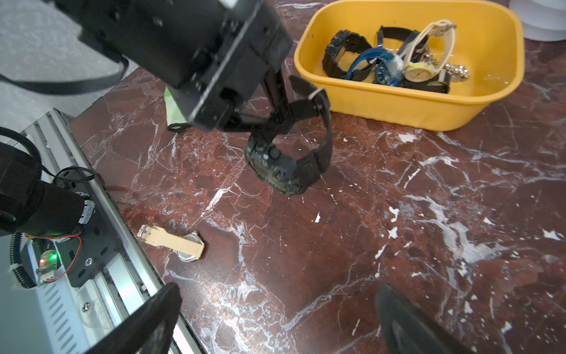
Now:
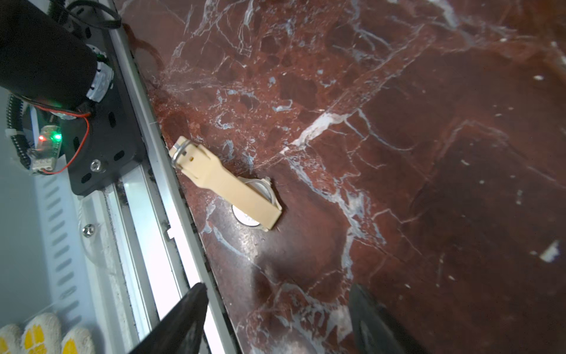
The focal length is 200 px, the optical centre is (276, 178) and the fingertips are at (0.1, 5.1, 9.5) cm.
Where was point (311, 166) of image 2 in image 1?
[217, 217]
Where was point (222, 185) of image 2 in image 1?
[168, 241]
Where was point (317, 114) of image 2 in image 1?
[215, 191]
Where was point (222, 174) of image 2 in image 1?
[167, 236]
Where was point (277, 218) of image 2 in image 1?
[202, 250]
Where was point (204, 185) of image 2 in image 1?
[158, 244]
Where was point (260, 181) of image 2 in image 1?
[191, 234]
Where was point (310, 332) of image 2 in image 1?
[230, 303]
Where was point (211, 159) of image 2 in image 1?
[160, 230]
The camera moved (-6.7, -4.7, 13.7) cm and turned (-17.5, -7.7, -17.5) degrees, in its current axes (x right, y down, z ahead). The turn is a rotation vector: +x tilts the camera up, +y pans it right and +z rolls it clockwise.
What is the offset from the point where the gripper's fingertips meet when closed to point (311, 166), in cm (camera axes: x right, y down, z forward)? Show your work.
Same point in image 1: (217, 217)
Lens distortion: small
Without the rotation = (217, 217) rotated by (17.5, 7.7, 17.5) degrees = (246, 141)
Disparity in x = 246 − 311 = -65 px
Pixels from centre = 246 − 276 = -30 px
Depth = (focal length × move right − pixels from centre × move ahead) / disparity = (200 × (-6.7) − (-30) × 13.7) / (-65) = (-1340 − (-411)) / (-65) = -929 / (-65) = 14.3 cm
Right of the camera = (x − centre x) × depth / focal length = (311 − 276) × 14.3 / 200 = 2.5 cm
Down from the camera = (y − centre y) × depth / focal length = (166 − 178) × 14.3 / 200 = -0.9 cm
Offset = (right, down, depth) − fingertips = (2.5, -0.9, 14.3) − (0.1, 5.1, 9.5) = (2.4, -6.0, 4.8) cm
Is that point where the fingertips would close? no
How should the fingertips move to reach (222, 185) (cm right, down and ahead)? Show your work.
Same point in image 1: (168, 241)
Lens distortion: small, but non-square pixels can throw off triangulation
Estimated depth ≈ 12.2 cm
Right of the camera = (x − centre x) × depth / focal length = (222 − 276) × 12.2 / 200 = -3.3 cm
Down from the camera = (y − centre y) × depth / focal length = (185 − 178) × 12.2 / 200 = 0.4 cm
Offset = (right, down, depth) − fingertips = (-3.3, 0.4, 12.2) − (0.1, 5.1, 9.5) = (-3.4, -4.7, 2.7) cm
Is that point where the fingertips would close? no
